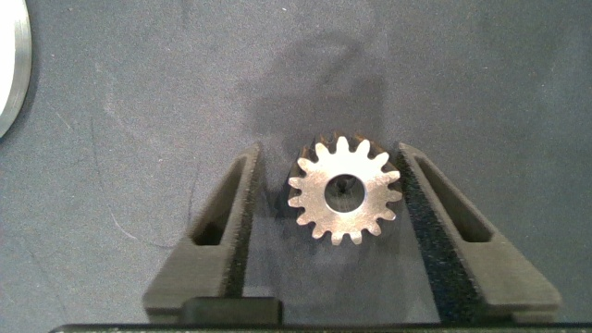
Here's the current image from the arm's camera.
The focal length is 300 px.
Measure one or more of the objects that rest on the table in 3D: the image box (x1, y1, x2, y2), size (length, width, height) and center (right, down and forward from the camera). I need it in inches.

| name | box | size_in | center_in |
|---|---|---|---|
| metal gear | [288, 135, 401, 245] | [1.6, 1.5, 1.0] | [0.7, 0.2, 4.8] |

